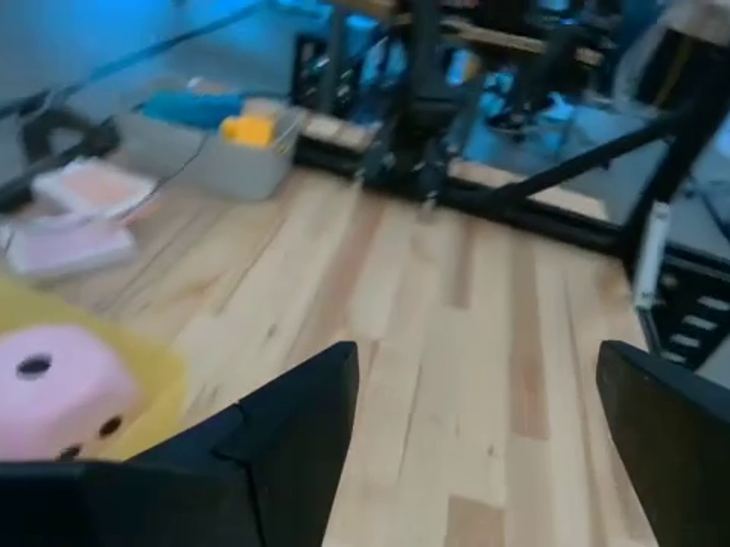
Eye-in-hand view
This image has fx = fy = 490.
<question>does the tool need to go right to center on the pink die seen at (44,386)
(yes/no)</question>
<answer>no</answer>
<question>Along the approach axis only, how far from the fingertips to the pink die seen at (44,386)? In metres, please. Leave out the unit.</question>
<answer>0.154</answer>
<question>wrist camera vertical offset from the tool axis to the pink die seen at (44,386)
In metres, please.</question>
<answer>0.105 down</answer>
